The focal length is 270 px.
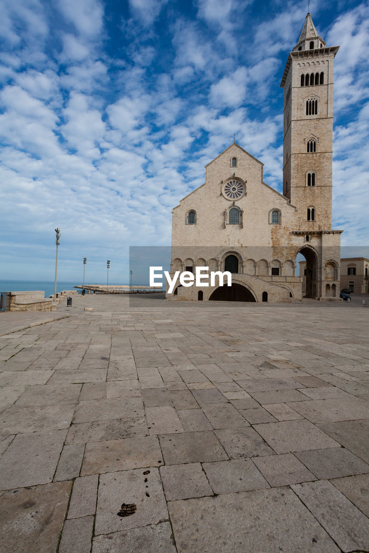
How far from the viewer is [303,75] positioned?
37969 millimetres

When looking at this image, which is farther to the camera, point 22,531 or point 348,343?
point 348,343

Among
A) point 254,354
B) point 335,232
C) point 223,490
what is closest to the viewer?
point 223,490

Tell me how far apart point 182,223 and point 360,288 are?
47.9m

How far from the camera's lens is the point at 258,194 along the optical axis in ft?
117

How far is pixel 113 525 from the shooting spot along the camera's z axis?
1962 mm

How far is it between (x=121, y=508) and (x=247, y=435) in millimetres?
1617

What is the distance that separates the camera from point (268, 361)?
6203 millimetres

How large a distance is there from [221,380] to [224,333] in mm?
4884

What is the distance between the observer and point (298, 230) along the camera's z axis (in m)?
35.7

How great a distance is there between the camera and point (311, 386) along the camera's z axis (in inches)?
187

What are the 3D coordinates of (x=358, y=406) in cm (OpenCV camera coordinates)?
(257, 192, 402)

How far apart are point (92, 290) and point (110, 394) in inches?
3048

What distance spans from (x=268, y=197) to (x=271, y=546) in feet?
122

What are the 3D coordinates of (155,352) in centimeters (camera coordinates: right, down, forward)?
(-72, 193, 688)

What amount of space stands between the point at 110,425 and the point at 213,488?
1.55 m

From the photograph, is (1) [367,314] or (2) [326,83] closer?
(1) [367,314]

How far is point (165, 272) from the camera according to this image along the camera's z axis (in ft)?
107

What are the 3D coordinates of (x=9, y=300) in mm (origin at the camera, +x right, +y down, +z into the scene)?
(-8921, 1248, 13930)

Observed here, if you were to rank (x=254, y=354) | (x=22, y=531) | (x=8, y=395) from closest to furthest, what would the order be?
1. (x=22, y=531)
2. (x=8, y=395)
3. (x=254, y=354)

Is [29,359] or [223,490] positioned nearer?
[223,490]

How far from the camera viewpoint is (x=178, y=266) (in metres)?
36.0

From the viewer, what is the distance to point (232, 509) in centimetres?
213
